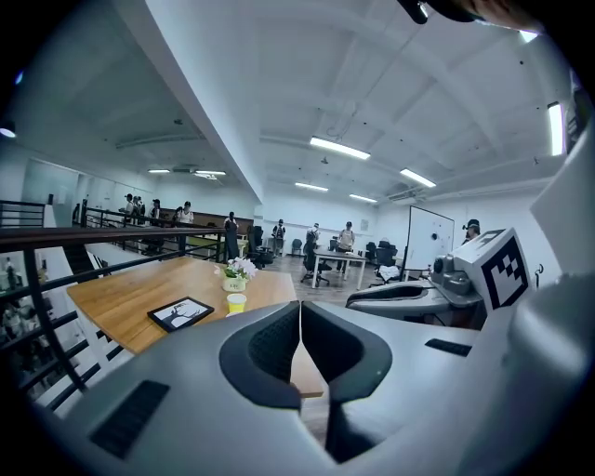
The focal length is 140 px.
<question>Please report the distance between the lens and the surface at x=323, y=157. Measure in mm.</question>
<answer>3883 mm</answer>
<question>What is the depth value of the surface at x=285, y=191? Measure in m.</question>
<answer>5.906 m</answer>
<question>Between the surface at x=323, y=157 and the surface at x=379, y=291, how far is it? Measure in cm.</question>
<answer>448.1 cm</answer>
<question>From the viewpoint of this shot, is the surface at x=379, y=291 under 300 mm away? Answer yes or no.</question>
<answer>Yes</answer>
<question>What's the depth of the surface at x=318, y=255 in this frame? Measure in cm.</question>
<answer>292.5 cm</answer>
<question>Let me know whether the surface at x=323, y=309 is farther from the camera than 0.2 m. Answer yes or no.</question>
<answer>No</answer>
